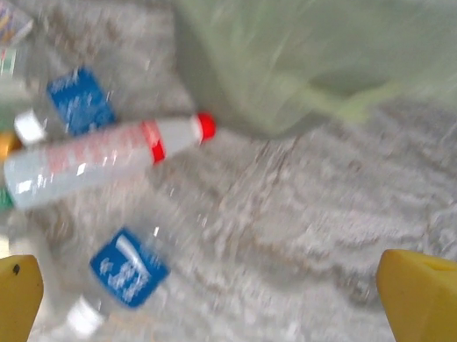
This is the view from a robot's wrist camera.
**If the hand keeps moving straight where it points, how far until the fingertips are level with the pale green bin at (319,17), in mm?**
About 74 millimetres.

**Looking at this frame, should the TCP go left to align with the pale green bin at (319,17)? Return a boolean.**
False

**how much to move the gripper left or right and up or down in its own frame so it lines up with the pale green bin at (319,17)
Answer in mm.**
Right: 44 millimetres and up: 58 millimetres.

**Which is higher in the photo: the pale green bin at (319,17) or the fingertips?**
The pale green bin at (319,17).

